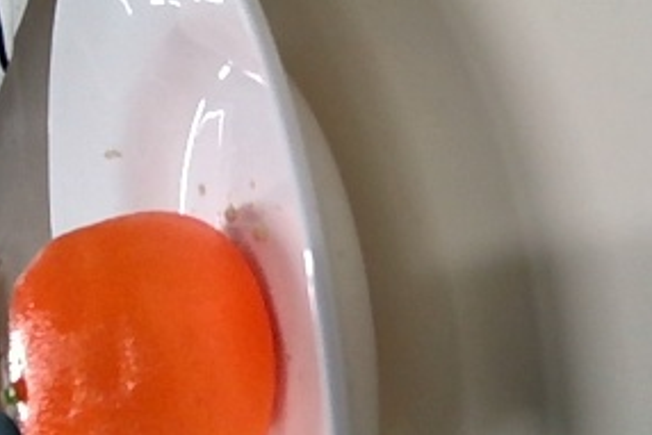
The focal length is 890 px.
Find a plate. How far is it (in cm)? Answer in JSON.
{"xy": [176, 115], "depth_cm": 24.9}
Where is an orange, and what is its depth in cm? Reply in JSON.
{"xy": [140, 319], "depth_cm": 19.8}
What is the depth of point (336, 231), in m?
0.147
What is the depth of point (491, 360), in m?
0.155
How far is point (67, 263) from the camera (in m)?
0.204
